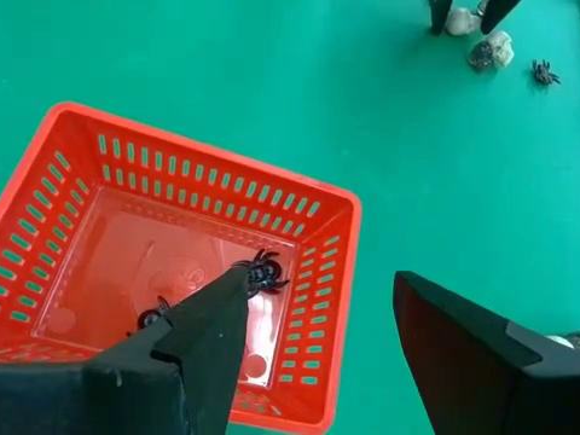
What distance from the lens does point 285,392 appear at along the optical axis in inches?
7.79

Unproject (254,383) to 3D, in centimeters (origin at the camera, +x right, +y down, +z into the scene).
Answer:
(-1.9, 8.8, 20.7)

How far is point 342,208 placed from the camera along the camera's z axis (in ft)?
0.68

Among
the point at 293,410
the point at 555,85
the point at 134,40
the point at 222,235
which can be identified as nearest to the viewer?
the point at 293,410

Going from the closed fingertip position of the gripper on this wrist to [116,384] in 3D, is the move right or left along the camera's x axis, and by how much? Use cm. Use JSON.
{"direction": "left", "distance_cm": 2.9}

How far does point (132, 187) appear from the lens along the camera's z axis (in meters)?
0.22

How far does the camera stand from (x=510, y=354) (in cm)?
6.1

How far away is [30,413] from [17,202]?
0.512 feet

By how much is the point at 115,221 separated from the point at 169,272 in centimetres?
4.2

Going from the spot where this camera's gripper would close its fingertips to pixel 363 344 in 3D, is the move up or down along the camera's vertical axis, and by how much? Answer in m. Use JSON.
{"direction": "down", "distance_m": 0.057}

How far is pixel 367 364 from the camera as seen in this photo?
0.23 meters

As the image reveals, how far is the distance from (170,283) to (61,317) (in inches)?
2.17

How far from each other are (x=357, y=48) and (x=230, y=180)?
0.642 ft

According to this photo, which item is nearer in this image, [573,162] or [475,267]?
[475,267]

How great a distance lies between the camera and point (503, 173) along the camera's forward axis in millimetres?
322

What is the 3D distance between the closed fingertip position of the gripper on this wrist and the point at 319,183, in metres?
0.10

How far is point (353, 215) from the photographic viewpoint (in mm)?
199

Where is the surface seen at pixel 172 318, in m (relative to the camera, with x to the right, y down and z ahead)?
(-0.022, 0.019, 0.073)

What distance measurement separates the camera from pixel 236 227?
0.24m

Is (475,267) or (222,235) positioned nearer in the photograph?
(222,235)

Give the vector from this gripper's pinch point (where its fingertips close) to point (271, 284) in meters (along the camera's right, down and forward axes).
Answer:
(-0.021, 0.020, 0.120)

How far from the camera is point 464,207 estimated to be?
0.30m

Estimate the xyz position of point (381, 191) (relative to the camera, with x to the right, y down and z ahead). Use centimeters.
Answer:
(6.5, -1.9, 28.0)

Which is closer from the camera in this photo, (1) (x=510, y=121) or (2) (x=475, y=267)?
(2) (x=475, y=267)

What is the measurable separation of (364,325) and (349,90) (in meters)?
0.18

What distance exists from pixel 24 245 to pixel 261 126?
6.29 inches

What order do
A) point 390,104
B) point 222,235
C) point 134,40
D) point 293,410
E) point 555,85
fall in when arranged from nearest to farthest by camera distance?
1. point 293,410
2. point 222,235
3. point 134,40
4. point 390,104
5. point 555,85
